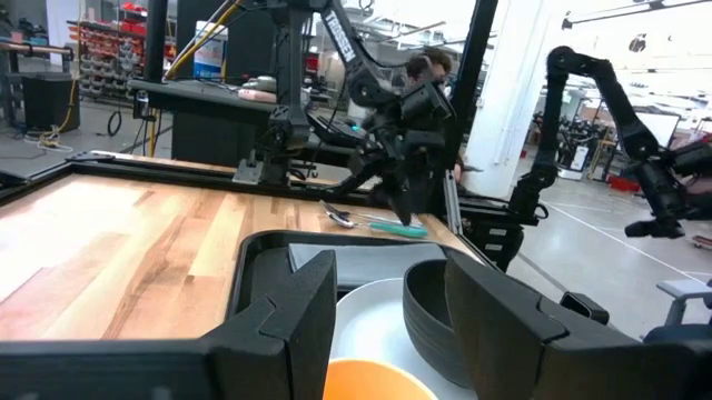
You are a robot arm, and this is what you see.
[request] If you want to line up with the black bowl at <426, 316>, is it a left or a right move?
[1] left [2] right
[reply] [2]
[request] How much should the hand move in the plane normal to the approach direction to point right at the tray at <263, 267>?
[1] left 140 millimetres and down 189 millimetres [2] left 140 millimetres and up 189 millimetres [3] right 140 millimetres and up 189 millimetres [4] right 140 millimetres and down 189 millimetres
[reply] [1]
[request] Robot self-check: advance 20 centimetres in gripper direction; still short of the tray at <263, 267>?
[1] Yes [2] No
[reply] [1]
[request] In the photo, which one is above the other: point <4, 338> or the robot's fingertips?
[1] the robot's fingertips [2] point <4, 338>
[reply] [1]
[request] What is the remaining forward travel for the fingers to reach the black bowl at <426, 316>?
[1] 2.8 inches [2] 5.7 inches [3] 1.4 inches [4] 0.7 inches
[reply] [2]
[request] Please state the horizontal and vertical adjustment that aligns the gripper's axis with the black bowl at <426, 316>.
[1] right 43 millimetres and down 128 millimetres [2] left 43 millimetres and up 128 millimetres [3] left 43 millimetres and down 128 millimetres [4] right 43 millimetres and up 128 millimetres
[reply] [1]
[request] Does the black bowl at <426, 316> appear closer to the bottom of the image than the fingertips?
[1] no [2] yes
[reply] [2]
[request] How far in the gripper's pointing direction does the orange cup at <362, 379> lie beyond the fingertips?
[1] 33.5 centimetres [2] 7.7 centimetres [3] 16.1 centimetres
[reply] [2]
